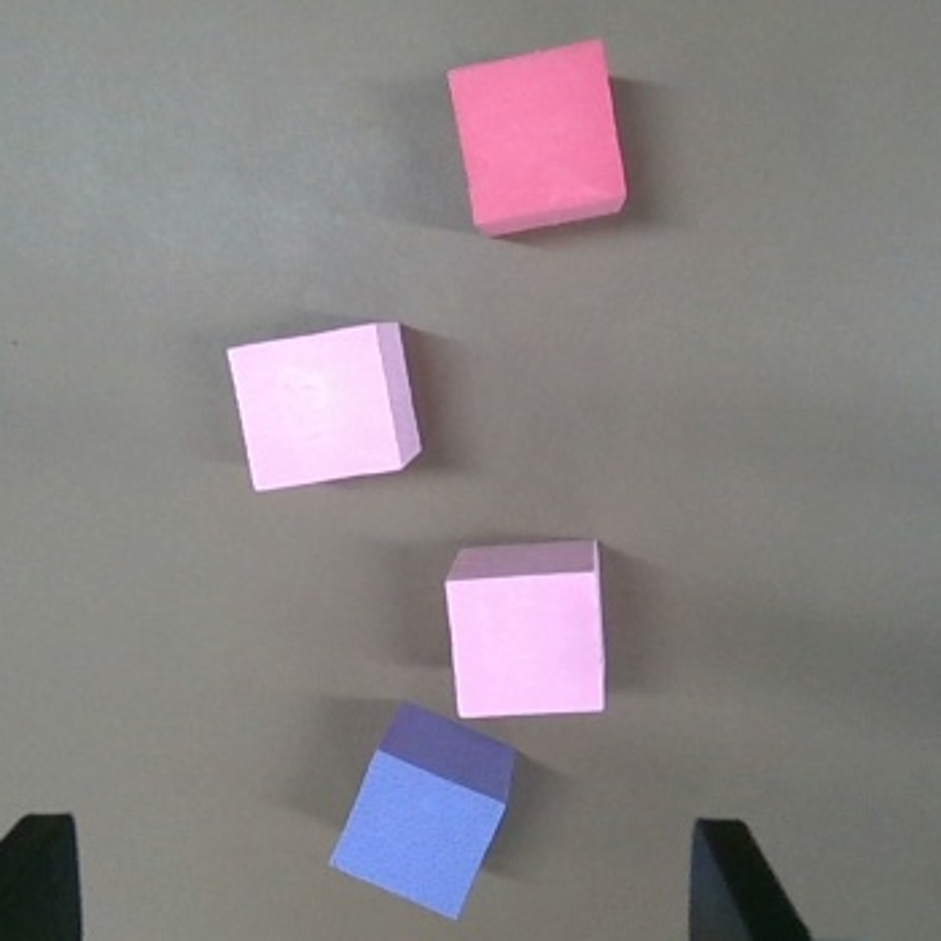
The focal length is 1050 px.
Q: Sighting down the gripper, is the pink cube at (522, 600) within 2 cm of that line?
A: no
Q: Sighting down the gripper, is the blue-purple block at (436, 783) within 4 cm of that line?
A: no
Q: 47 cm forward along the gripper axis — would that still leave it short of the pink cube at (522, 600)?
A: no
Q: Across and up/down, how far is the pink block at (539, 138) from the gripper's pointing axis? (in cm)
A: Aligning the claw with the pink block at (539, 138) in the gripper frame takes 4.4 cm right and 17.3 cm up.
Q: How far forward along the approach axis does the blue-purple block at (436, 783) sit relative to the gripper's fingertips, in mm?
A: The along-axis distance from the fingertips to the blue-purple block at (436, 783) works out to 275 mm.
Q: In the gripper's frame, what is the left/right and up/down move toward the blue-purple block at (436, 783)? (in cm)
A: To center the blue-purple block at (436, 783) on the tool axis, the gripper moves 0.4 cm right and 9.0 cm down.
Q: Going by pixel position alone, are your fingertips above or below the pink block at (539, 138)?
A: The fingertips appear below the pink block at (539, 138) in the photo.
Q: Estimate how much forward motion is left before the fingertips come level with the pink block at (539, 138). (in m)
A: Along the tool axis, the pink block at (539, 138) sits beyond the tool tip by 0.248 m.
